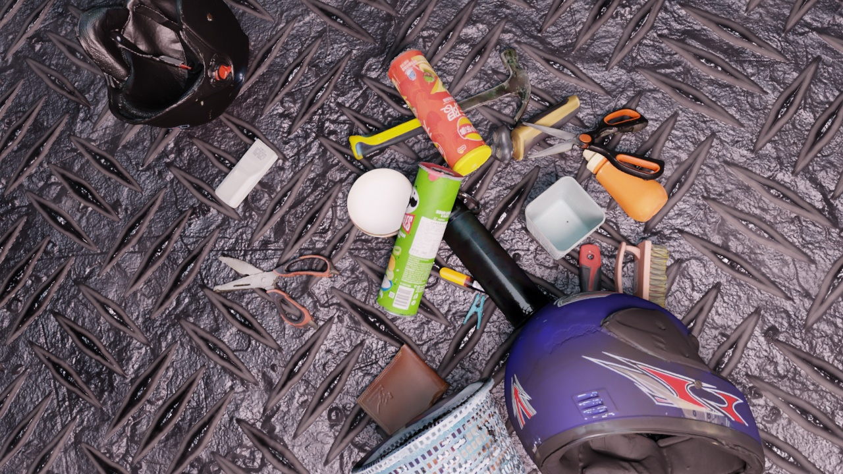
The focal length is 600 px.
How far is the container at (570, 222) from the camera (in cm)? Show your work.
Edge pixels: (535, 239), (588, 194)
Real size parallel to the image plane ≈ 10.7 cm
Size in pixels = √((588 - 535)² + (239 - 194)²) = 70 px
Distance from the camera = focal length × real size / size in pixels = 600 × 10.7 / 70 = 91.7 cm
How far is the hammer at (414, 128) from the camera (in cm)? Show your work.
Edge pixels: (356, 159), (522, 66)
Real size parallel to the image plane ≈ 32.5 cm
Size in pixels = √((522 - 356)² + (159 - 66)²) = 190 px
Distance from the camera = focal length × real size / size in pixels = 600 × 32.5 / 190 = 102.6 cm
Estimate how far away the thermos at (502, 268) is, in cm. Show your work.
Edge pixels: (449, 217), (531, 314)
Real size parallel to the image plane ≈ 20.2 cm
Size in pixels = √((531 - 449)² + (314 - 217)²) = 127 px
Distance from the camera = focal length × real size / size in pixels = 600 × 20.2 / 127 = 95.4 cm
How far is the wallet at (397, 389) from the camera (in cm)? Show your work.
Edge pixels: (429, 366), (375, 422)
Real size parallel to the image plane ≈ 12.4 cm
Size in pixels = √((429 - 375)² + (422 - 366)²) = 78 px
Distance from the camera = focal length × real size / size in pixels = 600 × 12.4 / 78 = 95.4 cm
